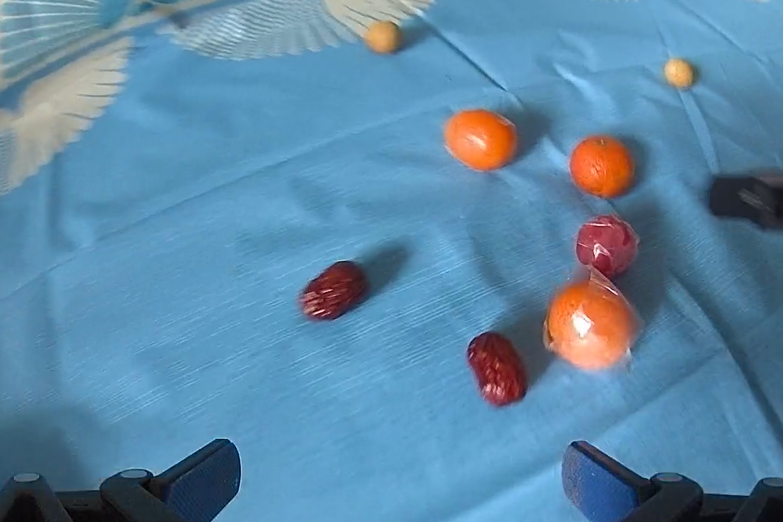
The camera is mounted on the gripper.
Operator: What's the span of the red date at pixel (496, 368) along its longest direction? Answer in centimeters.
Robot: 3.2 cm
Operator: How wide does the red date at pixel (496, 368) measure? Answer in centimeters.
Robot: 2.1 cm
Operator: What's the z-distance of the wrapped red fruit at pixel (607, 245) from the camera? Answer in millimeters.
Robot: 218 mm
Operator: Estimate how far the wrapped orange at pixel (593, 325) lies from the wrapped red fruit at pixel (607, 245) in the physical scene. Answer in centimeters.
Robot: 5.0 cm
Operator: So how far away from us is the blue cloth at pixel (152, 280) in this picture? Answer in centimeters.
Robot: 23.8 cm
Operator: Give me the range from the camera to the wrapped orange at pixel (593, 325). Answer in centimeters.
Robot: 19.1 cm
